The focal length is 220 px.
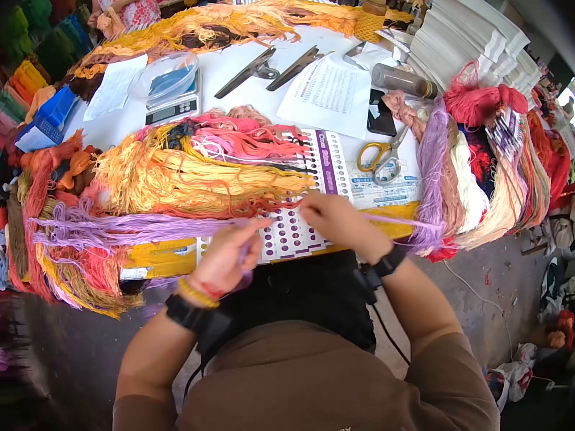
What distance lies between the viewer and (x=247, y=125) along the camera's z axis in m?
0.444

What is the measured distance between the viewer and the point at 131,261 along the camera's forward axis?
14.10 inches

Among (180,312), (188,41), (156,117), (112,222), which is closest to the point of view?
(180,312)

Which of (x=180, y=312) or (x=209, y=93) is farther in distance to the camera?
(x=209, y=93)

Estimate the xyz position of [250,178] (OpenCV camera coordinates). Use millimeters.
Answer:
(-66, -67, 392)

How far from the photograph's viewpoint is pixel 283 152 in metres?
0.430

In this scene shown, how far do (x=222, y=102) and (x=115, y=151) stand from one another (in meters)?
0.297

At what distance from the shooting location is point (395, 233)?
0.400 m

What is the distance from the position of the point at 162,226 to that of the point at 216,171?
14.6cm

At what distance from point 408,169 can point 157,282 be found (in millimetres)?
687

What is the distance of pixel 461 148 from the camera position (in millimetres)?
417

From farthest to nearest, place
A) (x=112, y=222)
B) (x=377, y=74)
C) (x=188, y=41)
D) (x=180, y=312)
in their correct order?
1. (x=188, y=41)
2. (x=377, y=74)
3. (x=112, y=222)
4. (x=180, y=312)

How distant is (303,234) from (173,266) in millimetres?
243

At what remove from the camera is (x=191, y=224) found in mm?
371

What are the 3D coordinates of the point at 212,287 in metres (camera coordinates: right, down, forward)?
(-0.097, 0.094, 0.267)

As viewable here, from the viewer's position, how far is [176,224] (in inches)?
14.67

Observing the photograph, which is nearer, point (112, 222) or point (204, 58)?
point (112, 222)

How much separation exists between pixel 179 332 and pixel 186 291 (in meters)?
0.056

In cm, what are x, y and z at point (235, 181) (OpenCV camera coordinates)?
(-9.2, -6.1, 38.9)

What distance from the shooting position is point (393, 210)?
41.7cm

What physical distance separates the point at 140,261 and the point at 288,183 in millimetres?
325

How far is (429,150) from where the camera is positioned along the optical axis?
0.439 m
